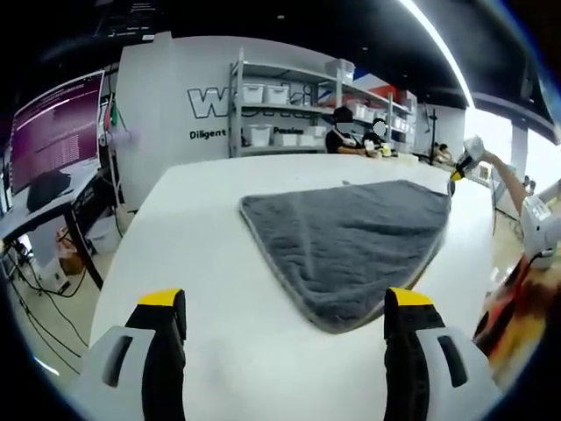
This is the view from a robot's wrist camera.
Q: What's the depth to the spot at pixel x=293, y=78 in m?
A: 2.43 metres
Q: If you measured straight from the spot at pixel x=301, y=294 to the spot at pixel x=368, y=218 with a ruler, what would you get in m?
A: 0.23 metres
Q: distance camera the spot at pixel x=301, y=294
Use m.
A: 0.17 metres
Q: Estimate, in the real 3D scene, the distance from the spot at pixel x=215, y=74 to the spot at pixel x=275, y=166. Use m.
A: 2.34 metres
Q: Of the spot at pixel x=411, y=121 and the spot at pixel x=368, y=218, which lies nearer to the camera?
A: the spot at pixel x=368, y=218
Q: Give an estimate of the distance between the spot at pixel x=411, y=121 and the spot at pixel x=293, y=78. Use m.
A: 3.71 metres
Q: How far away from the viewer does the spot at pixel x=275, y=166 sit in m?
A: 0.81 metres
